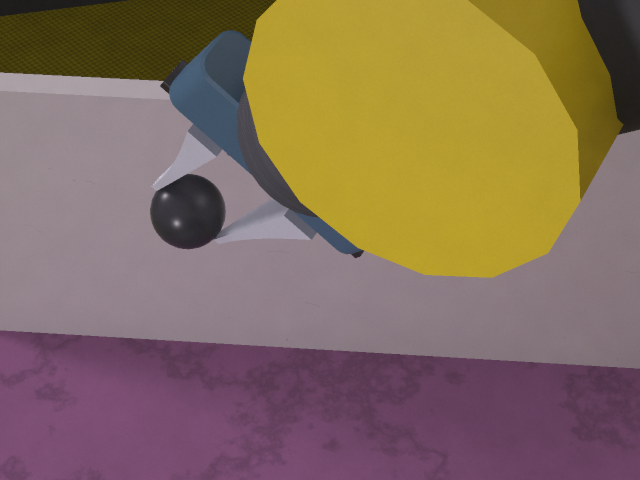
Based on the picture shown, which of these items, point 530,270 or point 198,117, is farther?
point 530,270

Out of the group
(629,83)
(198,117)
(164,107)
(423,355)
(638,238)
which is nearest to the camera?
(629,83)

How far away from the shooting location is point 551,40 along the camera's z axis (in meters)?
0.297

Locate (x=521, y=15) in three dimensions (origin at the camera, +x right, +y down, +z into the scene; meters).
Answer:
(0.051, -0.057, 0.295)

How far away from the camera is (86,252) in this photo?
0.905 m

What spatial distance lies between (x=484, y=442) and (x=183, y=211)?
16.11 inches

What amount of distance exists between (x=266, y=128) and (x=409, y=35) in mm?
67

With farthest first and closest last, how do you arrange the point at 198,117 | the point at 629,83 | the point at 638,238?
1. the point at 638,238
2. the point at 198,117
3. the point at 629,83

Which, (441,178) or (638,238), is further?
(638,238)

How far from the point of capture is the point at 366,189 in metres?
0.352

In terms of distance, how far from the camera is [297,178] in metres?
0.364

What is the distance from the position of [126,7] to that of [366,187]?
2.377 meters

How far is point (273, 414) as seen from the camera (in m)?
0.924

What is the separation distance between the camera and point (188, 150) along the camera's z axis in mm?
523

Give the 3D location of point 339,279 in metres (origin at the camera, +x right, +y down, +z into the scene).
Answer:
(0.015, 0.031, 0.908)

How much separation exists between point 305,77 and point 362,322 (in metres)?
0.621

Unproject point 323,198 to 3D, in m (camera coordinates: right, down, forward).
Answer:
(0.001, -0.013, 0.364)

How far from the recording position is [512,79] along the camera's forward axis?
0.979ft

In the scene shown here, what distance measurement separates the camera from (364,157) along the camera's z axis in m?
0.343

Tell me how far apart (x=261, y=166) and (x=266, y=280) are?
471mm

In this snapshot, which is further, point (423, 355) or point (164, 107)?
point (423, 355)

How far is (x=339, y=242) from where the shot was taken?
1.670 feet

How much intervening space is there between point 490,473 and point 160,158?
1.131ft
